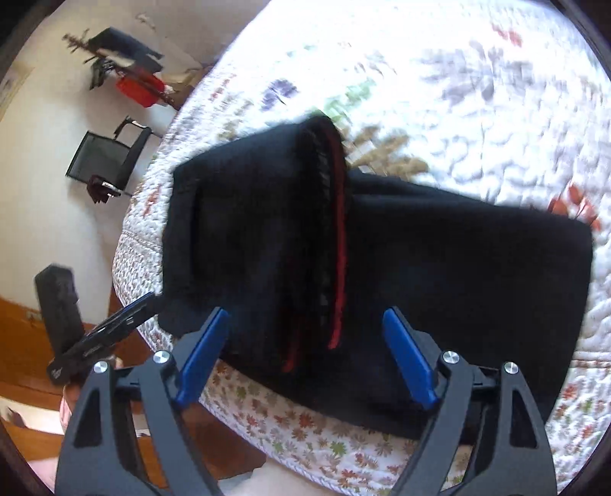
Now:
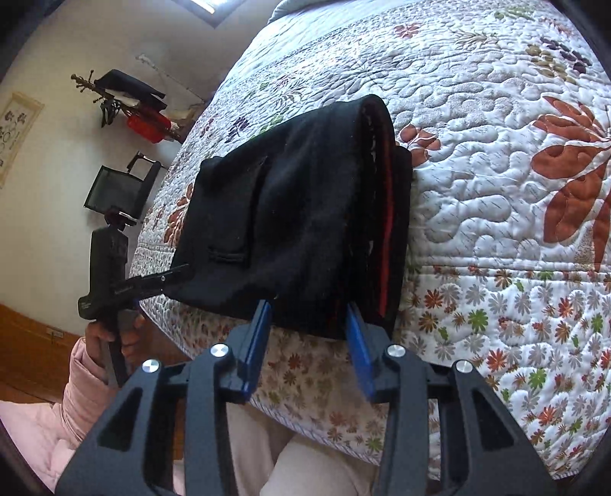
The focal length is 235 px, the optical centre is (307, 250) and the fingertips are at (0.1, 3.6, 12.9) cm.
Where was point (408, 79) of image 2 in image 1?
[551, 109]
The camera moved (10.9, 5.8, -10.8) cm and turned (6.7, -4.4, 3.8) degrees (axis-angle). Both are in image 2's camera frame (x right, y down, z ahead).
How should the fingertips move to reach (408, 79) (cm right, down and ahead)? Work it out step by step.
Match in image 1: (551, 109)
Lens distortion: too large to triangulate
Depth by eye: about 19.2 cm
Right of the camera: about 11.3 cm
Down from the camera: about -19.2 cm
From the fingertips = (right, down, depth) - fingertips = (11.3, -19.2, 19.2) - (0.1, 3.6, 12.9) = (11.2, -22.8, 6.3) cm
Is that point where the fingertips would close? no
